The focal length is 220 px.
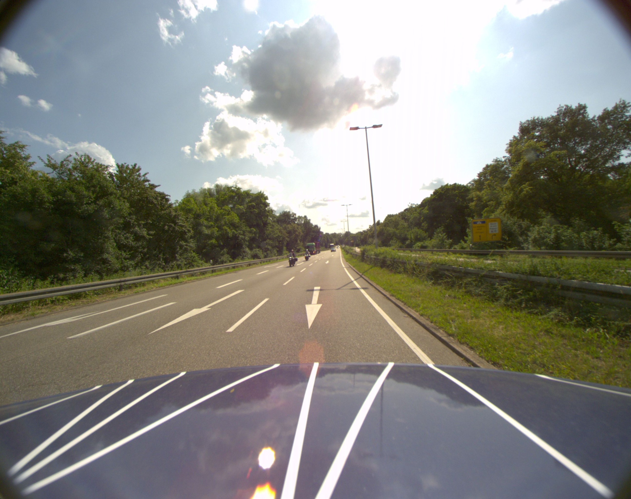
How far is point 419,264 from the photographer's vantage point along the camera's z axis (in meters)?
8.81

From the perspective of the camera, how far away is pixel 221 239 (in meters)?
31.3

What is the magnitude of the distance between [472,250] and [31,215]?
98.8 ft

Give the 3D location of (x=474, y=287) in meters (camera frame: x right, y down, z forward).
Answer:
(3.97, 0.90, 5.60)

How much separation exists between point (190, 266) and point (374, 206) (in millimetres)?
16207

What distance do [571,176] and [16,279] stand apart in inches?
1912

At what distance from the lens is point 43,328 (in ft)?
19.9

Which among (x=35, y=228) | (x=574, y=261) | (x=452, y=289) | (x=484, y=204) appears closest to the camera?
(x=452, y=289)

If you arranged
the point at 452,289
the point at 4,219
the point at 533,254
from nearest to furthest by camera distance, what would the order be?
the point at 452,289, the point at 4,219, the point at 533,254

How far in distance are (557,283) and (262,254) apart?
35.9m

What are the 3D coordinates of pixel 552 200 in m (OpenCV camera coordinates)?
(25.57, -5.54, 24.04)

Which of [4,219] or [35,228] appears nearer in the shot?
[4,219]

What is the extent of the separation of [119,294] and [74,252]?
3.89 meters

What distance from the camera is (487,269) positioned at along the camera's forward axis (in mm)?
5811

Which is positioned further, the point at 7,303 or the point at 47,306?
the point at 47,306

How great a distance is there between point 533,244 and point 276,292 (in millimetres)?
22339

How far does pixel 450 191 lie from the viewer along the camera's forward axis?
189ft

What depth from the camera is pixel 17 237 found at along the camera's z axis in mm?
9502

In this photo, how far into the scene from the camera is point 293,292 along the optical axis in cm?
889

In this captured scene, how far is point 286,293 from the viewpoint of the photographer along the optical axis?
8.82 meters

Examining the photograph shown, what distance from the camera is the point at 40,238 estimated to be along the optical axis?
33.2ft

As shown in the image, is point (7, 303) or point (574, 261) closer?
point (7, 303)

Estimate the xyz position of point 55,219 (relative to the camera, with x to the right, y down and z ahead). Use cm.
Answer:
(-1186, -145, 1004)
